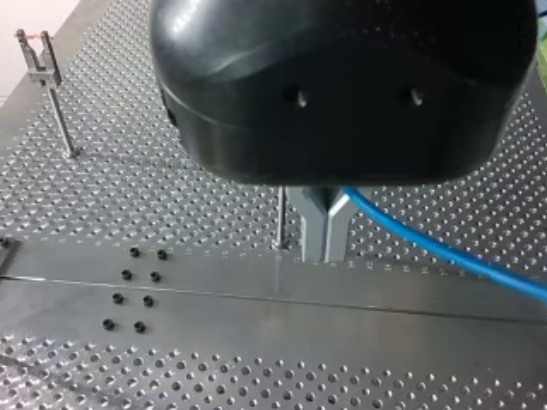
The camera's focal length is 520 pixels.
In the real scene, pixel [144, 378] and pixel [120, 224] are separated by 19.7 centimeters, point to point.
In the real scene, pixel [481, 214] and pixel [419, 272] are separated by 12.6 centimeters, point to point.
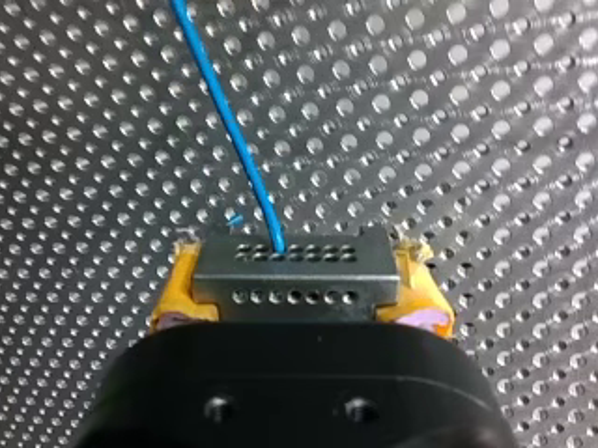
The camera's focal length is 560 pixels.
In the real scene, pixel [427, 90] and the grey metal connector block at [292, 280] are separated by 21.3 centimeters, point to point.
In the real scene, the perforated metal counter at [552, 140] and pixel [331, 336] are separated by 24.6 centimeters, point to point.
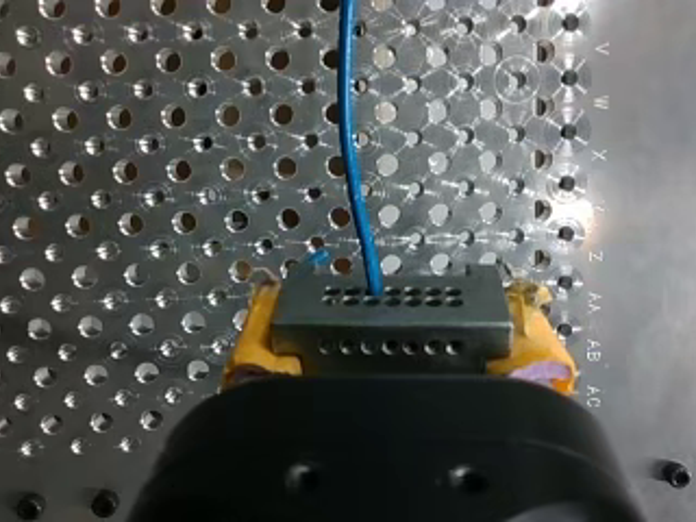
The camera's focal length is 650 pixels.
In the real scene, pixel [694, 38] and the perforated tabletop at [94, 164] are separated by 24.4 centimeters, point to point.
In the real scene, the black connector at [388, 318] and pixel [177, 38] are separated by 18.3 centimeters, point to point.
